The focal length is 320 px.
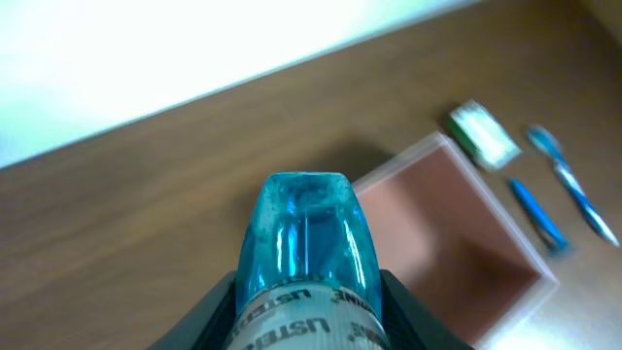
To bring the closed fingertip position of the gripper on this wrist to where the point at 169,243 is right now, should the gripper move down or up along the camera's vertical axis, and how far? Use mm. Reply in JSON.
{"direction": "down", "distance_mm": 46}

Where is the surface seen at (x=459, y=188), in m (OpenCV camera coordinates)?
(0.177, 0.015, 0.378)

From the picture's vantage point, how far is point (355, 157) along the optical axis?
0.438m

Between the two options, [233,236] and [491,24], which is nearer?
[233,236]

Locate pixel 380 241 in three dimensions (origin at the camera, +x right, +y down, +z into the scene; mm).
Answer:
(88, 85, 407)

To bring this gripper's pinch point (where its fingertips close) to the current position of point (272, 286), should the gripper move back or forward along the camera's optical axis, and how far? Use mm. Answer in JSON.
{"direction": "back", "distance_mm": 26}

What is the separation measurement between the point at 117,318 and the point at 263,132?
273mm

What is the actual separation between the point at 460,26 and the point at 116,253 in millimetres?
631

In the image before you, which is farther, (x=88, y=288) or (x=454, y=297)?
(x=454, y=297)

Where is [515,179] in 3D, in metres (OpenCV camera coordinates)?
(0.303, 0.006, 0.465)

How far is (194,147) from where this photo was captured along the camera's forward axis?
1.337 ft

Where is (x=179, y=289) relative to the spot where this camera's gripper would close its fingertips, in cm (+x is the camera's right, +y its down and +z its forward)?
(-14.9, 9.5, 26.1)

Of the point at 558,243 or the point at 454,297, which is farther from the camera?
the point at 558,243

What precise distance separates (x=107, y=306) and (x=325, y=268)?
1.210 ft

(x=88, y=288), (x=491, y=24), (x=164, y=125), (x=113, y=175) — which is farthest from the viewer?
(x=491, y=24)

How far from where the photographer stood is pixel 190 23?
325 mm

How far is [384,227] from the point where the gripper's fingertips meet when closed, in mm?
335

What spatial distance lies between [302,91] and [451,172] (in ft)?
0.756

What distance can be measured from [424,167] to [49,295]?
457mm

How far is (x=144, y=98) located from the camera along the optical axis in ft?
1.277

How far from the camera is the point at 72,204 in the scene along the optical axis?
0.366m

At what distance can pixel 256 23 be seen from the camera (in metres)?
0.371

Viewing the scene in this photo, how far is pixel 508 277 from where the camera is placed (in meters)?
0.366

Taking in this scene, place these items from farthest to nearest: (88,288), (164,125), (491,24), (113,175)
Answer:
(491,24) > (164,125) > (113,175) > (88,288)

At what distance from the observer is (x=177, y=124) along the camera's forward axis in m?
0.415

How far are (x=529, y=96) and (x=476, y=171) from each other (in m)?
0.187

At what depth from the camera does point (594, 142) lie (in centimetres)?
51.4
